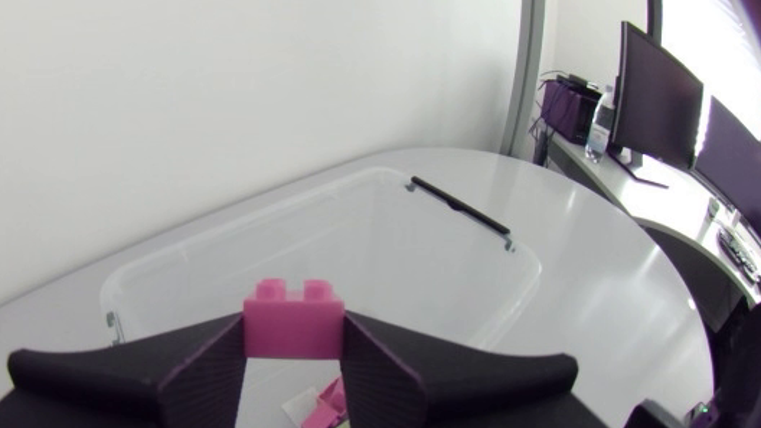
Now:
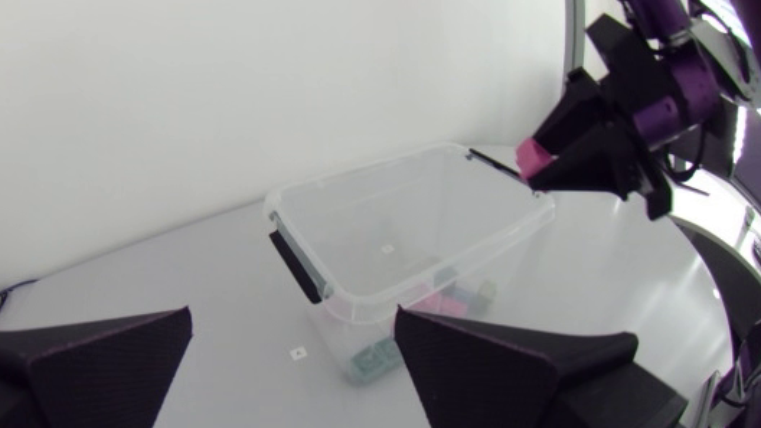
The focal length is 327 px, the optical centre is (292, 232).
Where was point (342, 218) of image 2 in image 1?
[224, 294]
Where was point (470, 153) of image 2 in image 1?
[412, 183]
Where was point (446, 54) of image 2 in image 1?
[379, 43]
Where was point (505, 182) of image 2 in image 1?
[466, 227]
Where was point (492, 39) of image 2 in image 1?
[434, 26]
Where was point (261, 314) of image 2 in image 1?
hidden
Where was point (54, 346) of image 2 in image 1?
on the gripper
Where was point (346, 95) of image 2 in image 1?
[253, 98]
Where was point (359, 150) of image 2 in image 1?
[272, 163]
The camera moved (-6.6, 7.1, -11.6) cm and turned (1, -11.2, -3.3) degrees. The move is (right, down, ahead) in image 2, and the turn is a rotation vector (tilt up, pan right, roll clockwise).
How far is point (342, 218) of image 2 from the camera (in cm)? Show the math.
Same point in image 1: (224, 294)
Lens distortion: small
With the camera's turn undone = (224, 294) rotated by (-1, 11.2, 3.3) degrees = (285, 296)
Disparity in y = 296 − 218 = 78 px
Pixels from centre = 296 − 232 = 64 px
Depth = (focal length × move down − pixels from centre × move ahead) ÷ disparity = (327 × 7.1 − 64 × (-11.6)) ÷ 78 = (2321.7 − (-742.4)) ÷ 78 = 3064.1 ÷ 78 = 39.3 cm
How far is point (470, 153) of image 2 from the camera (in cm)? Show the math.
Same point in image 1: (412, 183)
Lens distortion: too large to triangulate
Estimated depth ≈ 38.2 cm
